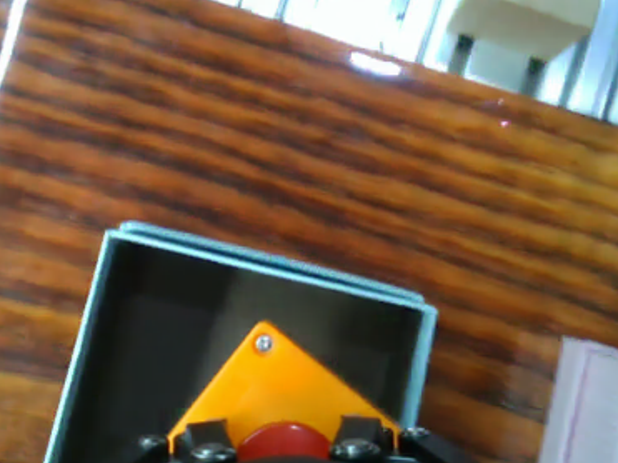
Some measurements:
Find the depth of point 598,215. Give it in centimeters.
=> 40.0
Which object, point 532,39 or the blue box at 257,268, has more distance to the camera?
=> point 532,39
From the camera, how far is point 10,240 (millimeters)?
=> 391
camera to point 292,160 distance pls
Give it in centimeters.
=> 39.8
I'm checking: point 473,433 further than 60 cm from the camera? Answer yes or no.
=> no
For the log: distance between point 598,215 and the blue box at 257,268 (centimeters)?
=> 19.0
